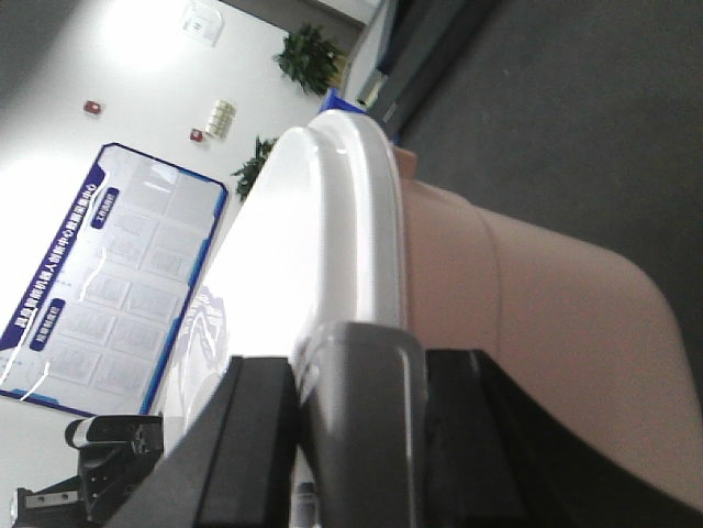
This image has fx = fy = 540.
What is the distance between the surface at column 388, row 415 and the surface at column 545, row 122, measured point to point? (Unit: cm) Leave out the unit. 52.3
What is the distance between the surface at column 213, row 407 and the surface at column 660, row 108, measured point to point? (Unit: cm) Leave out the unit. 41.4
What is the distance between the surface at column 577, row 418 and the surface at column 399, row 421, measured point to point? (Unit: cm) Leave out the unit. 8.6
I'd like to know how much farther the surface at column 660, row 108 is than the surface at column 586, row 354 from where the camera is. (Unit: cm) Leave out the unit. 23.3
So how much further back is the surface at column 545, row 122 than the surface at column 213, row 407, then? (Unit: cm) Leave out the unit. 46.3
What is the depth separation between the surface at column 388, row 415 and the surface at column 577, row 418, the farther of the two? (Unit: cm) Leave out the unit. 6.3
